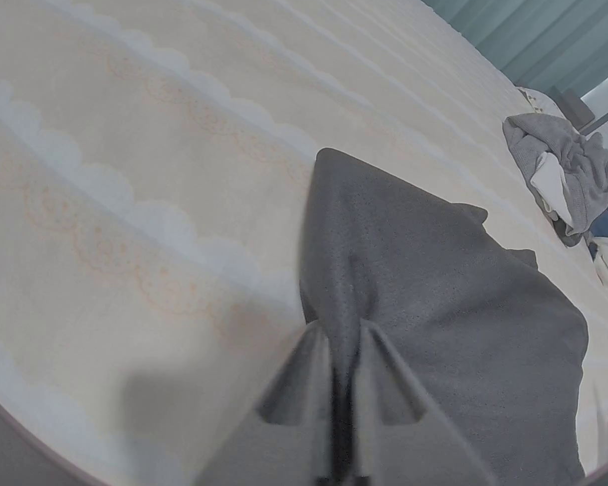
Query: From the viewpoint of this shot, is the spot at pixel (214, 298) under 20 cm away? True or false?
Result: true
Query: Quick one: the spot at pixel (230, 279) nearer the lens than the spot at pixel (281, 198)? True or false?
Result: true
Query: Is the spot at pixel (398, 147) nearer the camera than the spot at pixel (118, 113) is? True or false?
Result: false
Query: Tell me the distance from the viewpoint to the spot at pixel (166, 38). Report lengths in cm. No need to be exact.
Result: approx. 12 cm
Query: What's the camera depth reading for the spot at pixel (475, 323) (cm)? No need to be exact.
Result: approx. 13 cm
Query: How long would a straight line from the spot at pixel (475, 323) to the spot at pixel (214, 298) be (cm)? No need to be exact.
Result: approx. 14 cm
